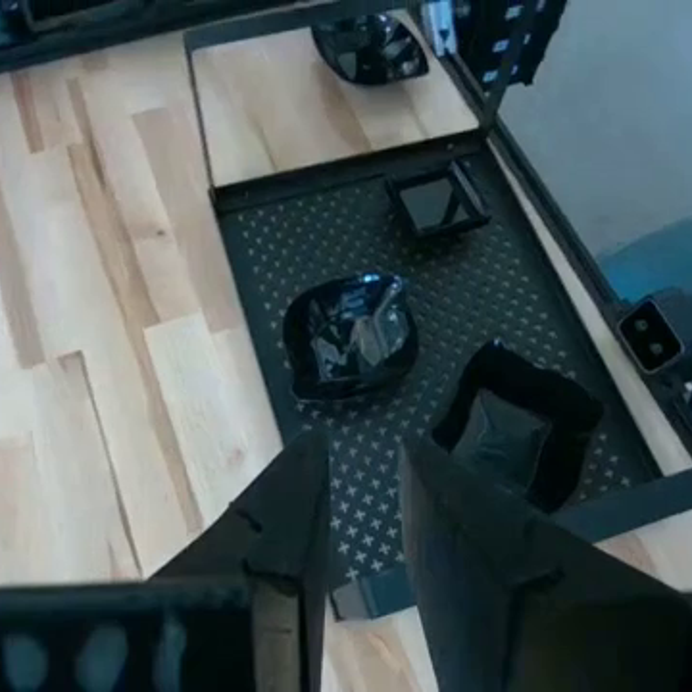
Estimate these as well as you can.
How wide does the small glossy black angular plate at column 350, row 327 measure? 3.3 inches
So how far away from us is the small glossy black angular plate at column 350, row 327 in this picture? 16.3 inches
